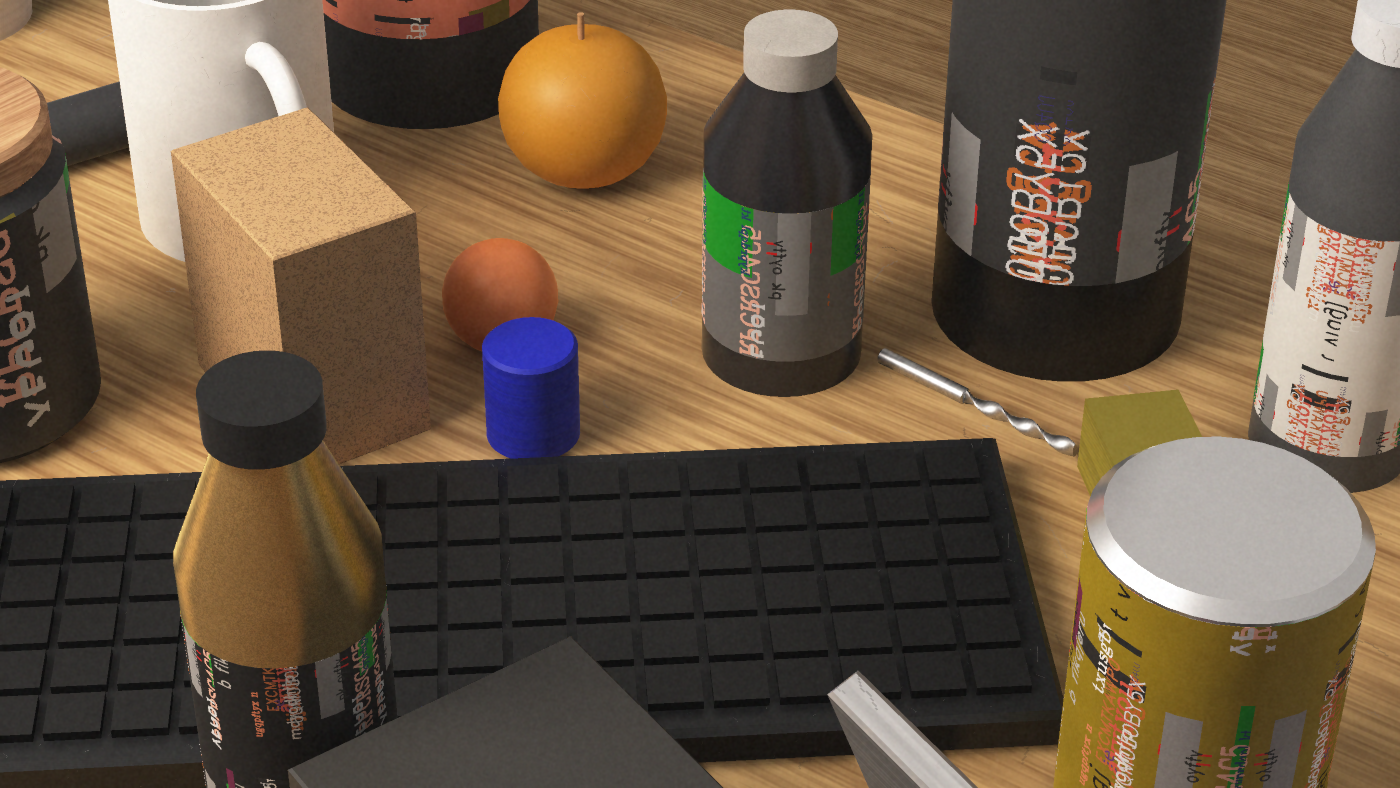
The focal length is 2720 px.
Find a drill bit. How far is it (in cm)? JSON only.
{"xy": [968, 398], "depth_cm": 91.3}
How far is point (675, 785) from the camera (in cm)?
66.1
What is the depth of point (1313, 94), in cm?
267.3
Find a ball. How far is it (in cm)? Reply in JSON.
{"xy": [497, 288], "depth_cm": 91.1}
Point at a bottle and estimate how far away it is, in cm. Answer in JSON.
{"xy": [278, 580], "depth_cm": 65.6}
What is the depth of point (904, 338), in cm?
94.7
